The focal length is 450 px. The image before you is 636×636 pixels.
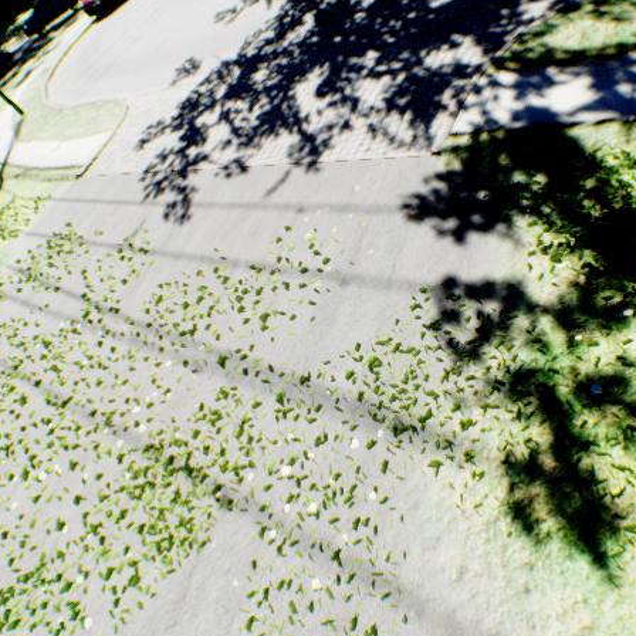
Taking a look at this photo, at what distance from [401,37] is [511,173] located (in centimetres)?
479

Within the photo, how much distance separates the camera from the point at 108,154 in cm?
1208

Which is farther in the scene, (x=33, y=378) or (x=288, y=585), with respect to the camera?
(x=33, y=378)

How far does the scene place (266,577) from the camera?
4086 millimetres

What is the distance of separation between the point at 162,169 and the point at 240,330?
5.73 metres

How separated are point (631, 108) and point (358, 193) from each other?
339 centimetres

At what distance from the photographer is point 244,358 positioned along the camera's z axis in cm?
562

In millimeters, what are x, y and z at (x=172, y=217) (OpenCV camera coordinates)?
(-2655, -1871, 8543)

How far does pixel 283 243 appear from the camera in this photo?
21.4 feet

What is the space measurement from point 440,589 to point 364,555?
0.66 metres

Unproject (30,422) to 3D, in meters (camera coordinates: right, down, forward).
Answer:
(-4.15, 1.50, 7.06)

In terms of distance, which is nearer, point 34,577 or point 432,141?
point 34,577

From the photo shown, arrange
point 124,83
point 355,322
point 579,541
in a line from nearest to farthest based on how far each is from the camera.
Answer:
point 579,541
point 355,322
point 124,83

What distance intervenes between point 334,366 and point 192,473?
1899 millimetres

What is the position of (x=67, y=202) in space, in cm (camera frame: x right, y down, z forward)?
(-611, -288, 1155)

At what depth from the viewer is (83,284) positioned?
28.6ft

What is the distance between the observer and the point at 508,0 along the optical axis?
7.21 meters

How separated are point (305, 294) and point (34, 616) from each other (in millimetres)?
4358

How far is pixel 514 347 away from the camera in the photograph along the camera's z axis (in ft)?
13.3

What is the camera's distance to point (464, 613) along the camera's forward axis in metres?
3.23

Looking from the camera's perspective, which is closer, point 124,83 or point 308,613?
point 308,613

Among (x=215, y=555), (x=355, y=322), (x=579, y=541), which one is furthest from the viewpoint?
(x=355, y=322)

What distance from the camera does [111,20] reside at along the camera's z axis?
78.5 ft
